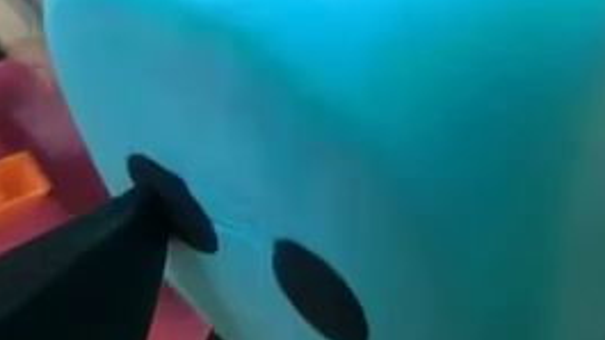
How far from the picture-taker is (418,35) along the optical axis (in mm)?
64

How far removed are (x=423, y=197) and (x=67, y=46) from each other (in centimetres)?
5.6

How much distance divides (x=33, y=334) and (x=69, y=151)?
580mm

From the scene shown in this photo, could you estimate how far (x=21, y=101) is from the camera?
0.615m

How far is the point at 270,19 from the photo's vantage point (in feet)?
0.227

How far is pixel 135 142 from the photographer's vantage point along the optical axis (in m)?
0.100

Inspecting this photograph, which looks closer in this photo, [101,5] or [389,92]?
[389,92]

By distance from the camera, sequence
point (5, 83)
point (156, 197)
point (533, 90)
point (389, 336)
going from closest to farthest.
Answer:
point (533, 90) < point (389, 336) < point (156, 197) < point (5, 83)

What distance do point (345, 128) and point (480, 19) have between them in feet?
0.051

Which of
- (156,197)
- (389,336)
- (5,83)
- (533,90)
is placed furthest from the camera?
(5,83)

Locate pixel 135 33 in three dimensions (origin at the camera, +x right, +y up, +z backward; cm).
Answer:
(-1.9, 1.6, -8.5)

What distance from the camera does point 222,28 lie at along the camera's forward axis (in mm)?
73

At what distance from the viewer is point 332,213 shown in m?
0.076

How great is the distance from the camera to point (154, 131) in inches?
3.72

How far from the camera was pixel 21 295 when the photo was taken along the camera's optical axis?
0.247 feet

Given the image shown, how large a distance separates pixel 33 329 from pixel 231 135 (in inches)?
1.07

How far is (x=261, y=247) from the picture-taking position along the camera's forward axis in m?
0.092

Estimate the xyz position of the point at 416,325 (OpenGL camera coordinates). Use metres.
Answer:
(0.012, -0.016, -0.081)

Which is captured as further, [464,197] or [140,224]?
[140,224]

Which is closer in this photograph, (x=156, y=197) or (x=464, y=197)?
(x=464, y=197)

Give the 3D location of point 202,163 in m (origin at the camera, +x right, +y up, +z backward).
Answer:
(-0.012, 0.001, -0.090)

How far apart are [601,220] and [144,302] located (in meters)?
0.060

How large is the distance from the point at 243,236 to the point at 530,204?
1.49 inches
